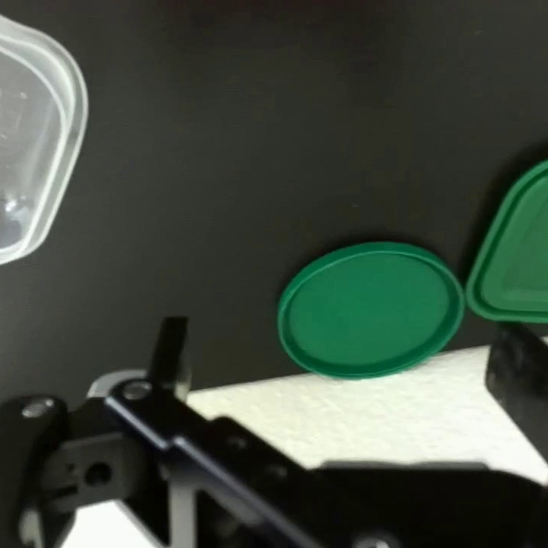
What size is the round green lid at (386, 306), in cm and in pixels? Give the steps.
Real size: about 8.7 cm
Edges: (279, 328), (461, 291)
Apparent size = sqrt((461 - 279)^2 + (328 - 291)^2) = 186 px
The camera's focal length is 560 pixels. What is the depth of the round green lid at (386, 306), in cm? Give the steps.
Depth = focal length * real size / apparent size = 560 * 8.7 / 186 = 26.2 cm
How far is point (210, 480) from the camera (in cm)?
8.6
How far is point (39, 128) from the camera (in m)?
0.20
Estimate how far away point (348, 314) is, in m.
0.27
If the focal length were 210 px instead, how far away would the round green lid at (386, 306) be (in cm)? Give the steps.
Depth = focal length * real size / apparent size = 210 * 8.7 / 186 = 9.8 cm
